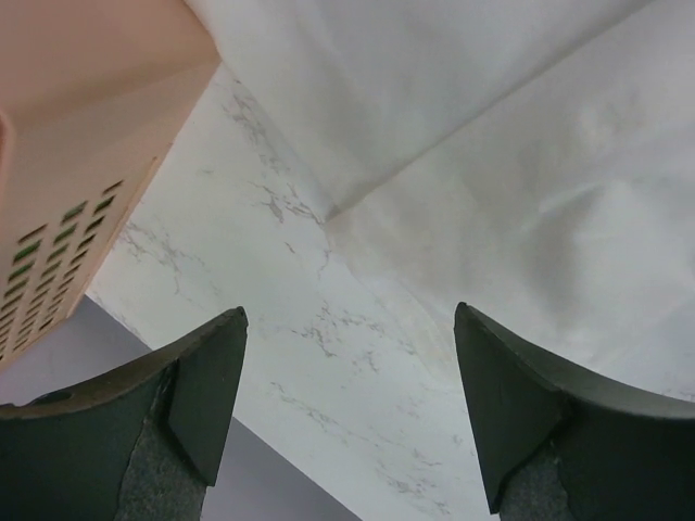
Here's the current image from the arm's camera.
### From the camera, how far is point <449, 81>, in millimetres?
141 mm

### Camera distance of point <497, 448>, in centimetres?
10.5 cm

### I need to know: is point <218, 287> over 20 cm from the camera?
yes

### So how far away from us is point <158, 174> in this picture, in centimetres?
22.2 cm

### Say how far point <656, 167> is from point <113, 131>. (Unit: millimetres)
178 mm

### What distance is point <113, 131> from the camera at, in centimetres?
14.4 cm

